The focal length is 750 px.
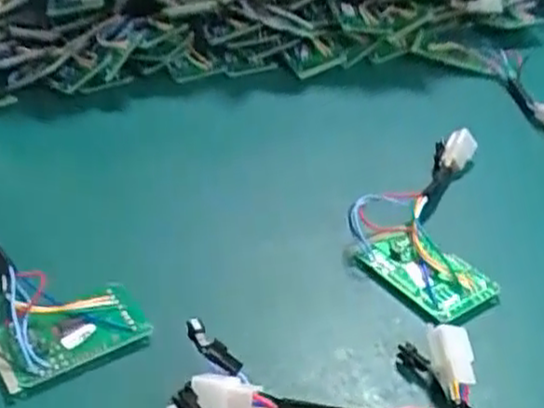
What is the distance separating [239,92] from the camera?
0.73 m

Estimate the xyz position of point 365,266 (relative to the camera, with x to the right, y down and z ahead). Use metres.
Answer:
(0.057, 0.038, 0.454)

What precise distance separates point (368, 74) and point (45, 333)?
39.5 centimetres

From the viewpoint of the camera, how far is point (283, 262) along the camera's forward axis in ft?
2.75

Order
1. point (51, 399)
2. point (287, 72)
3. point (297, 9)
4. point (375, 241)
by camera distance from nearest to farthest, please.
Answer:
point (51, 399)
point (375, 241)
point (297, 9)
point (287, 72)

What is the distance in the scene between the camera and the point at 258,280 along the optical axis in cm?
83.9

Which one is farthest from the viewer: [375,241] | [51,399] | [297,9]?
[297,9]

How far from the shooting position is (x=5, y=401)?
37.7 cm

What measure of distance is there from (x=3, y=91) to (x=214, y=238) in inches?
10.92

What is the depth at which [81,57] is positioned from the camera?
639 mm

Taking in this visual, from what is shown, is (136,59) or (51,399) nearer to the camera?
(51,399)

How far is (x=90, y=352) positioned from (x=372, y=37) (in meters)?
0.37

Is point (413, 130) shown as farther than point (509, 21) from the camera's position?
No

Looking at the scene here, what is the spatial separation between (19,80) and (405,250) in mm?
380

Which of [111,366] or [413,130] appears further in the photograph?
[413,130]

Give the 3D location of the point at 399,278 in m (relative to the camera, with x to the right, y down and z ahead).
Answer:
(0.075, 0.044, 0.445)

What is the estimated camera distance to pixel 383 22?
0.63 metres

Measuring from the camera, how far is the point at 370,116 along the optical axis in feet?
2.04

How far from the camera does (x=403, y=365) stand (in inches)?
15.55

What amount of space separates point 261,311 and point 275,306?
0.078 ft

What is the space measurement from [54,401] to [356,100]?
35.1 centimetres

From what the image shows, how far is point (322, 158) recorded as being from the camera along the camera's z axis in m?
0.68

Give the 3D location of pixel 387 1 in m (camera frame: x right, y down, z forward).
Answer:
(0.100, -0.175, 0.647)
